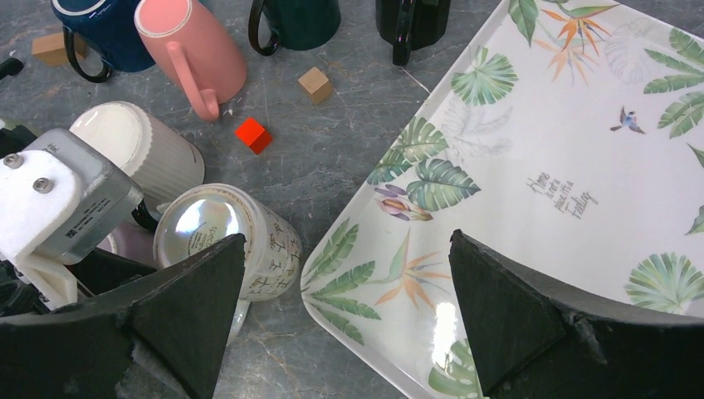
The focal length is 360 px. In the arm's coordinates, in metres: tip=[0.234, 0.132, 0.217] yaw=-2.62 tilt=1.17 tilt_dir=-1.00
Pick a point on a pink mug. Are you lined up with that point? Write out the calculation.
Pink mug: at (195, 46)
Going straight down, the gripper lands at: (374, 277)
Offset right in the image: about -0.163 m
Offset up in the image: about 0.215 m
Image right, in the arm's axes = (cos(yaw), sin(yaw)) = (cos(-2.62), sin(-2.62)) = (-0.867, -0.498)
Image up, in the arm's axes = (-sin(yaw), cos(yaw)) = (0.498, -0.867)
Move = offset right * image right + offset up * image up = -0.163 * (-0.867, -0.498) + 0.215 * (0.498, -0.867) = (0.248, -0.105) m
Target = tip + move = (0.234, 0.132) + (0.248, -0.105) = (0.482, 0.027) m
Distance to move = sqrt(0.248^2 + (-0.105)^2) = 0.269 m
Lined up (within 0.02 m)? 0.269 >= 0.02, so no
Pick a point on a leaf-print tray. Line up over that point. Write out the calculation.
Leaf-print tray: at (531, 166)
Going straight down, the gripper lands at: (374, 277)
Offset right in the image: about 0.158 m
Offset up in the image: about 0.104 m
Image right, in the arm's axes = (cos(yaw), sin(yaw)) = (cos(-2.62), sin(-2.62)) = (-0.867, -0.498)
Image up, in the arm's axes = (-sin(yaw), cos(yaw)) = (0.498, -0.867)
Move = offset right * image right + offset up * image up = 0.158 * (-0.867, -0.498) + 0.104 * (0.498, -0.867) = (-0.085, -0.169) m
Target = tip + move = (0.234, 0.132) + (-0.085, -0.169) = (0.149, -0.037) m
Distance to move = sqrt((-0.085)^2 + (-0.169)^2) = 0.189 m
Lined up to begin with (within 0.02 m)? 0.189 >= 0.02, so no
